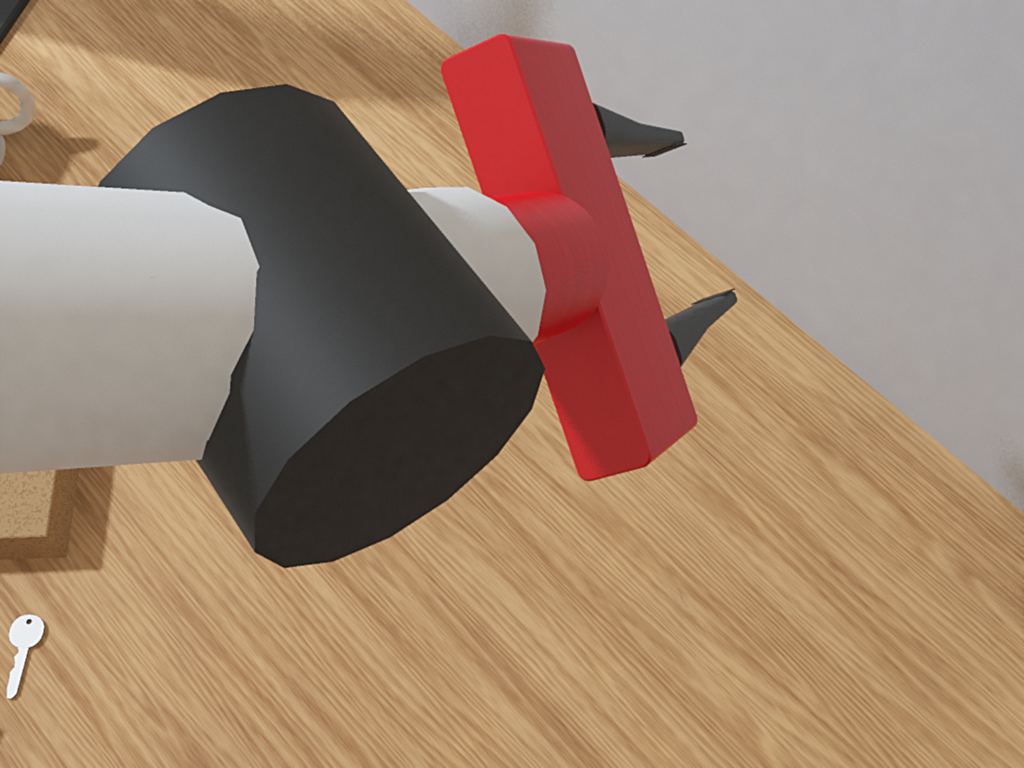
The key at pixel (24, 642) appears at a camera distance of 72.8 centimeters.
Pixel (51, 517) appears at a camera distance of 73.3 centimeters.
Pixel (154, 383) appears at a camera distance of 22.5 centimeters.
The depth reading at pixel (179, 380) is 22.8 centimeters.
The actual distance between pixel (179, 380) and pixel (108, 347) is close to 1.5 centimeters.
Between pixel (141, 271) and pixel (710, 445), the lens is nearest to pixel (141, 271).
